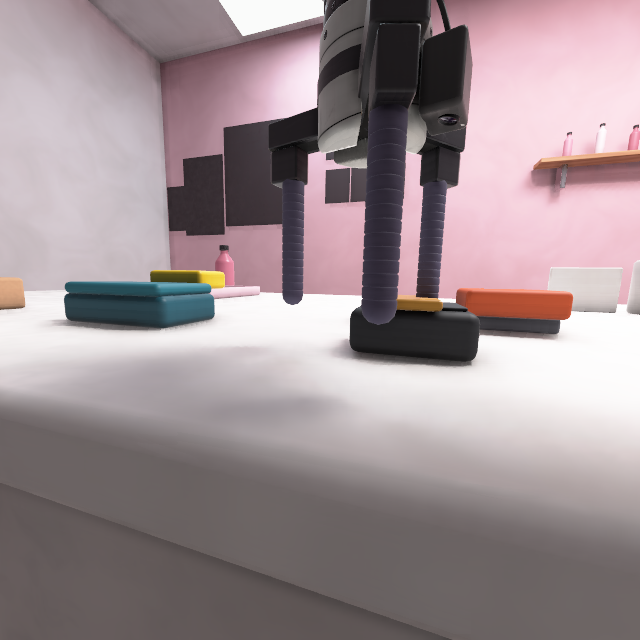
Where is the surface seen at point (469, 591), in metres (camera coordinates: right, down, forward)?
(0.039, 0.071, 0.075)

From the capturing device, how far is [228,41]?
2484 millimetres

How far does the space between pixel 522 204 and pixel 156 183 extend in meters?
3.178

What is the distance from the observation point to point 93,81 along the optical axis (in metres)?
2.205

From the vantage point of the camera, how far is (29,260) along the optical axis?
1.896m

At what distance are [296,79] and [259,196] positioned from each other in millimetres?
980

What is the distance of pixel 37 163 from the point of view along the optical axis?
1.907 m

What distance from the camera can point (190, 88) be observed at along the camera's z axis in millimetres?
2694

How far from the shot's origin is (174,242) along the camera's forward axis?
2.967 m

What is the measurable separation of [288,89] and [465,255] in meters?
2.026

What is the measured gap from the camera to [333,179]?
2.409m

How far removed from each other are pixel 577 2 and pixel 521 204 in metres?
1.239

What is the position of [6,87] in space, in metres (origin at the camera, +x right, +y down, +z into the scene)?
(-1.908, -1.415, 1.743)

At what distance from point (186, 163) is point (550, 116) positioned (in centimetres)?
299.9

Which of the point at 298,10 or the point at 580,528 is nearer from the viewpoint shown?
the point at 580,528

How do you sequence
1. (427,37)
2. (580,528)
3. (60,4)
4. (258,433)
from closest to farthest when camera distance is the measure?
1. (580,528)
2. (258,433)
3. (427,37)
4. (60,4)

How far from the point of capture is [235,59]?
253.2 centimetres

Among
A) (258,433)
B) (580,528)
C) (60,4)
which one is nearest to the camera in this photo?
(580,528)

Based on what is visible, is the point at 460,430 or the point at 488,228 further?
the point at 488,228

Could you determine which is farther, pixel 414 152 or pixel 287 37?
pixel 287 37

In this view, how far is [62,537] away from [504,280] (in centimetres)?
254.0

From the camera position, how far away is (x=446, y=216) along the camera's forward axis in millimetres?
2203

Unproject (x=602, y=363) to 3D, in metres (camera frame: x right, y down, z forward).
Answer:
(0.201, 0.031, 0.204)
